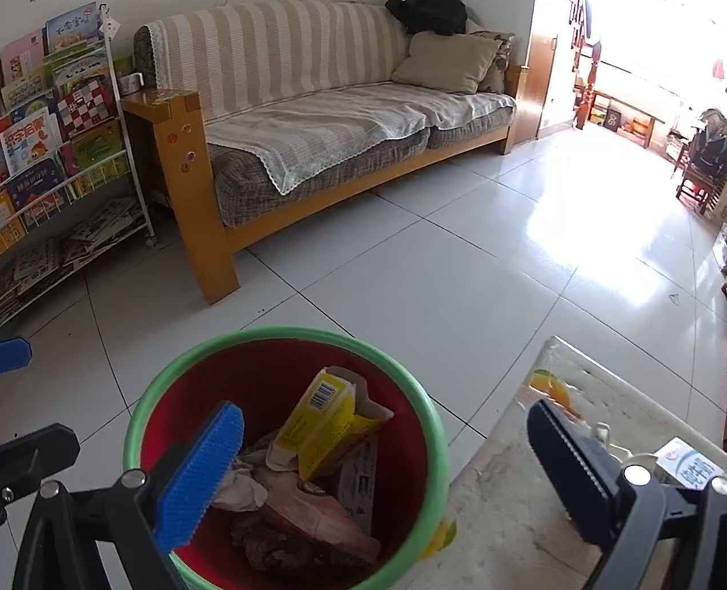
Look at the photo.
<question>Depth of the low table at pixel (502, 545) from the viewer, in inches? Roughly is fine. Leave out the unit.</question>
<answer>8</answer>
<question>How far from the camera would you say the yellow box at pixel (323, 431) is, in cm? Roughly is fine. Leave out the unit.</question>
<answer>30</answer>
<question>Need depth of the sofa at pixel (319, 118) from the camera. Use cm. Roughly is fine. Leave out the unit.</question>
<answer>104</answer>
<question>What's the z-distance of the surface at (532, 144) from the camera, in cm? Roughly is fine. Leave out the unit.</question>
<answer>218</answer>
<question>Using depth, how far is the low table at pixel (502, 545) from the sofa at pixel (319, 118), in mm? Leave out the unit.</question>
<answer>1166</answer>
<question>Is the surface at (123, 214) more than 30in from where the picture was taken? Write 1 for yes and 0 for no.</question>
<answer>1</answer>
